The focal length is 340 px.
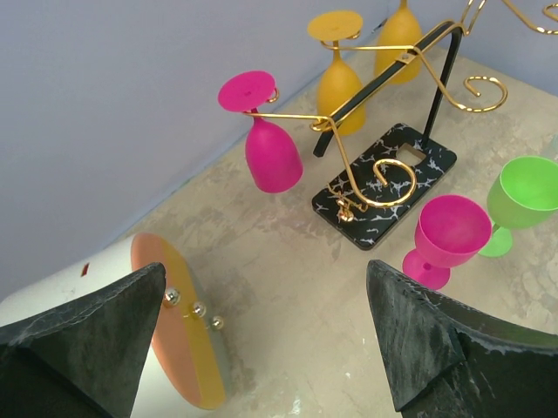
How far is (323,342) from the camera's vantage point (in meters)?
0.53

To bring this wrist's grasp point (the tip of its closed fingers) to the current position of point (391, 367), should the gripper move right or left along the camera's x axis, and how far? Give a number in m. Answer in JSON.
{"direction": "right", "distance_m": 0.046}

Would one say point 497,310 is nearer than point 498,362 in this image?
No

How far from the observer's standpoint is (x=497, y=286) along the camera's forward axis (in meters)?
0.53

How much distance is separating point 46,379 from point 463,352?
3.56 inches

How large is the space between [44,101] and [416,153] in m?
0.62

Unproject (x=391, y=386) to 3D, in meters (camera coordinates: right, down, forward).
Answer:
(0.038, 0.061, 0.117)

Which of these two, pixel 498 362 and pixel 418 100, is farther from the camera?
pixel 418 100

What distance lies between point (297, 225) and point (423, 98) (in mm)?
405

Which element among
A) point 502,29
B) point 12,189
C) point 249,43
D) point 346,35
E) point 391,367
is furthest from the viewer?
point 502,29

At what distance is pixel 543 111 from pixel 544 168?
1.069ft

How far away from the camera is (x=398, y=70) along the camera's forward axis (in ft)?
1.31

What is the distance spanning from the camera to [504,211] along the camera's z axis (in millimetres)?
448

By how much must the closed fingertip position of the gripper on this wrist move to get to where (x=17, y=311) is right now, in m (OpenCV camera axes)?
(-0.274, 0.080, 0.207)

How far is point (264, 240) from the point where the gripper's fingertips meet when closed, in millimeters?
480

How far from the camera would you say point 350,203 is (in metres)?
0.55

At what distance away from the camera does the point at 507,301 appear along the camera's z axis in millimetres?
516

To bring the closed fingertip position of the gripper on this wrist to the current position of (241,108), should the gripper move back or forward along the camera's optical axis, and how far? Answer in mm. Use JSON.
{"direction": "forward", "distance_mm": 262}

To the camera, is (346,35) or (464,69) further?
(464,69)

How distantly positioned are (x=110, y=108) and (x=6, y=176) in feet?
0.58

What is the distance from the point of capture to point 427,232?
1.555 feet

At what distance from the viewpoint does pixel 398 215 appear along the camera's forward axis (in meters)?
0.59

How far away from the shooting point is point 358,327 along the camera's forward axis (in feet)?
1.74

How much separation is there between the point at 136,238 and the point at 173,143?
1.036ft

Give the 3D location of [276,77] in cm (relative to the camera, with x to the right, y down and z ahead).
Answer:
(-1.5, -30.0, 75.5)

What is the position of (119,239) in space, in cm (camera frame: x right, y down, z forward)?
(-33.1, 5.5, 68.3)

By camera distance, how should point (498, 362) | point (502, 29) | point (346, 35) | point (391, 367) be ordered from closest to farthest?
point (498, 362), point (391, 367), point (346, 35), point (502, 29)
